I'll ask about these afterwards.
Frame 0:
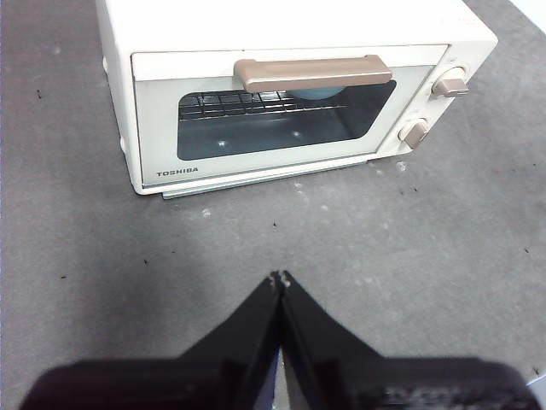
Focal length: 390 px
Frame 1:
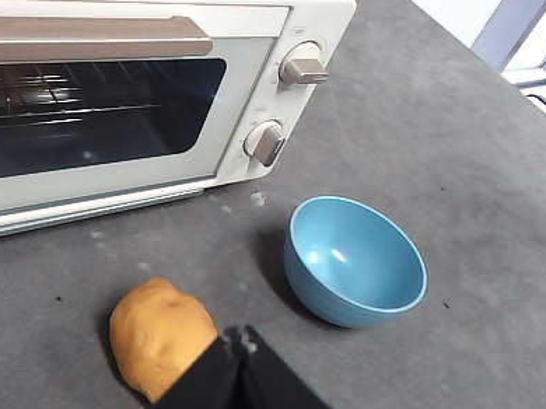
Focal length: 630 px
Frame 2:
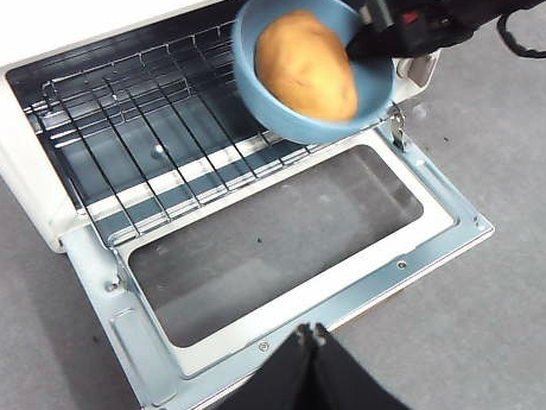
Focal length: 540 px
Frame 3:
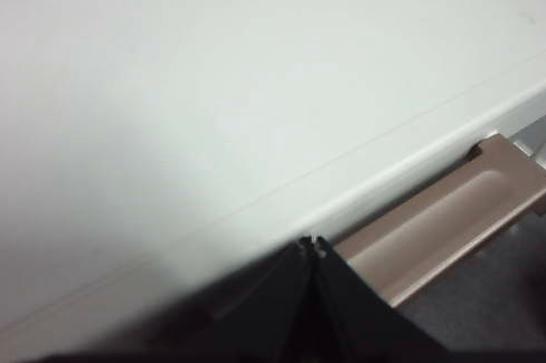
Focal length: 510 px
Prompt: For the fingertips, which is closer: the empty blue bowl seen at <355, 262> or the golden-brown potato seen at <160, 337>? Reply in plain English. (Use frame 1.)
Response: Looks like the golden-brown potato.

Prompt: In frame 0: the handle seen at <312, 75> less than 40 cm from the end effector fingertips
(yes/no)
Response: yes

